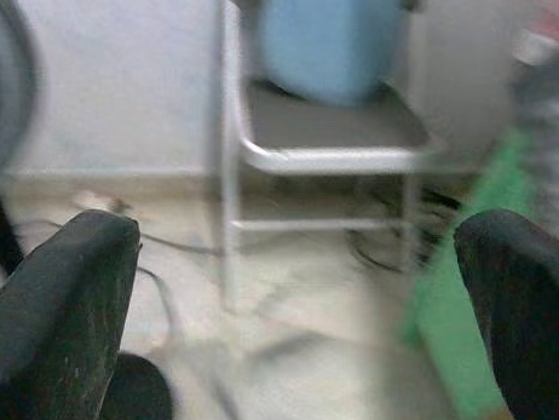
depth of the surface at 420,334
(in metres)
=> 0.966 metres
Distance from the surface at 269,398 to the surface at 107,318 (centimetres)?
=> 86.1 centimetres
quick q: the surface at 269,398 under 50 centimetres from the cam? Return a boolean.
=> false
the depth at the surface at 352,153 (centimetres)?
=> 84.0 centimetres
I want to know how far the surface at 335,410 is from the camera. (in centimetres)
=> 87.5 centimetres
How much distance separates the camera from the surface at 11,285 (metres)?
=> 0.065 metres
